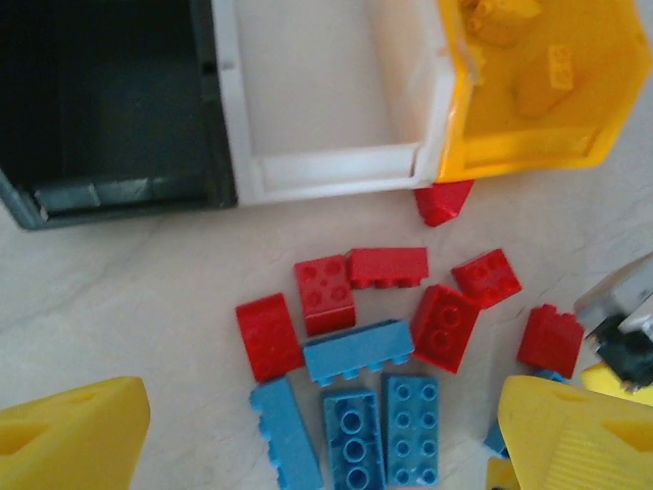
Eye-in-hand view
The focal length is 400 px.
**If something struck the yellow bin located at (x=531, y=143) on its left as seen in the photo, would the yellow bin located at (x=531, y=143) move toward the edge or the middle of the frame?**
the edge

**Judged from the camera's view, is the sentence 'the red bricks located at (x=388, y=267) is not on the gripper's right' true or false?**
false

